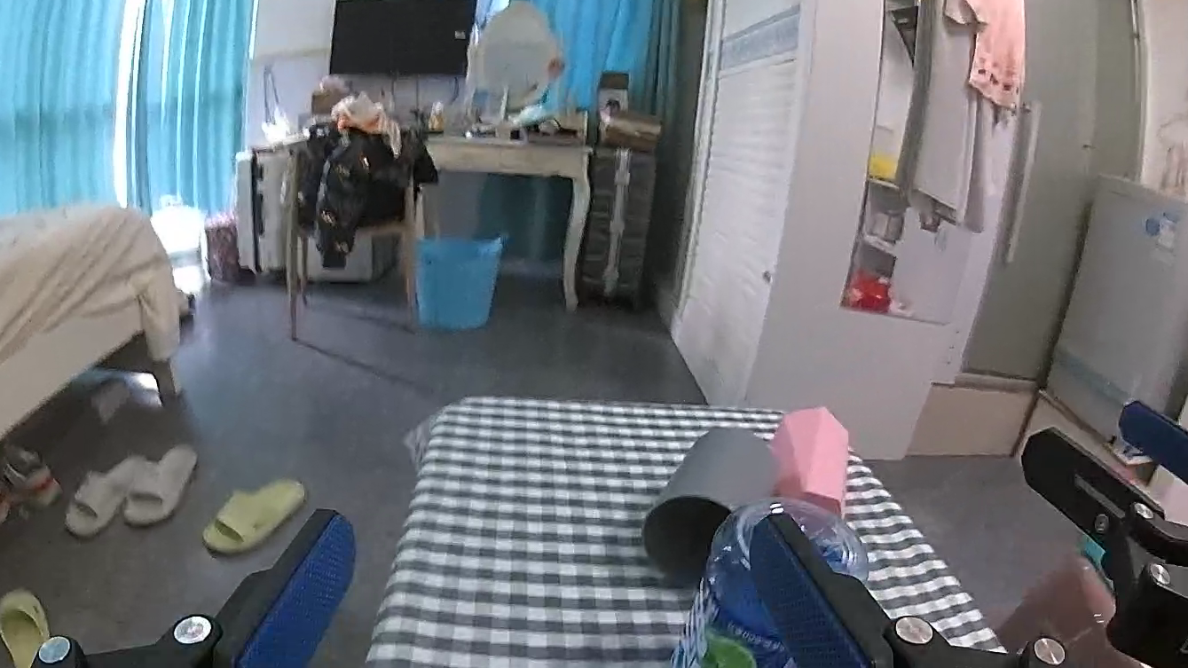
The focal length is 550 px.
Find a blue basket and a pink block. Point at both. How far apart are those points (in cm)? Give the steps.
Blue basket: at (455, 268), depth ≈ 191.3 cm
Pink block: at (810, 440), depth ≈ 37.4 cm
Gap in the image plane ≈ 67.4 cm
Depth gap = 191.3 − 37.4 = 153.9 cm
Distance = √(gap in the image plane² + depth gap²) = √(67.4² + 153.9²) = 168.0 cm
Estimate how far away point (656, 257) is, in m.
2.438
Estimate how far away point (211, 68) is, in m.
2.389
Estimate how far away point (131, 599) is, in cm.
71.0
